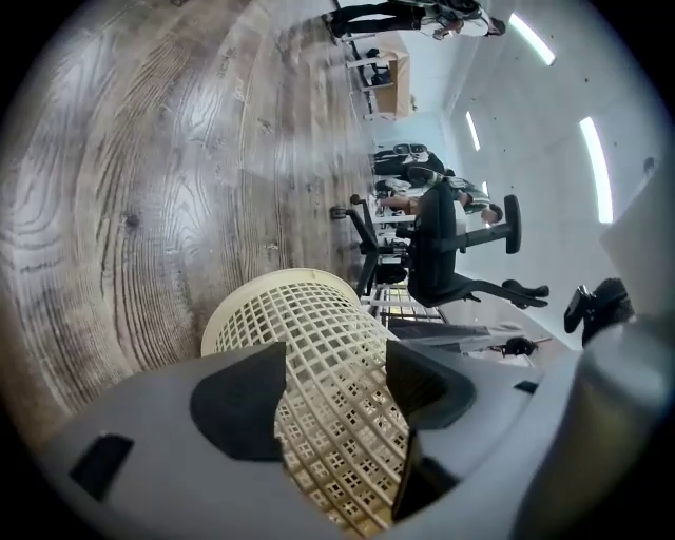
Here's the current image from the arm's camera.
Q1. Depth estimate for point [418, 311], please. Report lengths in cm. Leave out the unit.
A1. 213.7

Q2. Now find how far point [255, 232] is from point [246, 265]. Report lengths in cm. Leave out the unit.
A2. 6.4

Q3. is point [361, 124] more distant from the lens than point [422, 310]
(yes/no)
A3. no

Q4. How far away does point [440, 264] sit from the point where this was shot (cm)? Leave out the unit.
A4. 58.4

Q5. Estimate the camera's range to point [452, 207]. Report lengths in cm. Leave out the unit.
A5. 54.7

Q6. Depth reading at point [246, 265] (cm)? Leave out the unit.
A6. 25.3

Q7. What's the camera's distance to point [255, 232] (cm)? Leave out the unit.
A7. 27.1

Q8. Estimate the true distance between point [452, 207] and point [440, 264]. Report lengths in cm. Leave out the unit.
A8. 24.5

